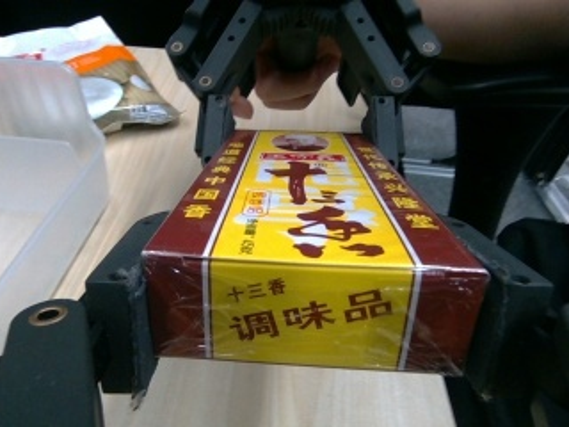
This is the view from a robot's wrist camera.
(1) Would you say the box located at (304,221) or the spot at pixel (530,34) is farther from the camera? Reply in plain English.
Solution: Of the box located at (304,221) and the spot at pixel (530,34), the more distant from the viewpoint is the spot at pixel (530,34).
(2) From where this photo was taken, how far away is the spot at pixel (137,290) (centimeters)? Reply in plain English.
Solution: Along the camera's viewing axis, the spot at pixel (137,290) is 6.9 cm out.
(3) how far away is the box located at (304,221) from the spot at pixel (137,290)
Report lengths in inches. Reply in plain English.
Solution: A string stretched from the spot at pixel (137,290) to the box located at (304,221) would measure 1.4 in.
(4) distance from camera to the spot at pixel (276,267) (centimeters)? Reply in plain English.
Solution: The spot at pixel (276,267) lies at roughly 6.9 cm from the camera.
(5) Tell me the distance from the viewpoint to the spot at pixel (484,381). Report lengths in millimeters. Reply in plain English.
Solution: Along the camera's viewing axis, the spot at pixel (484,381) is 73 mm out.
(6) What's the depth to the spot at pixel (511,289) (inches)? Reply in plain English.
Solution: In camera coordinates, the spot at pixel (511,289) has a depth of 2.7 in.
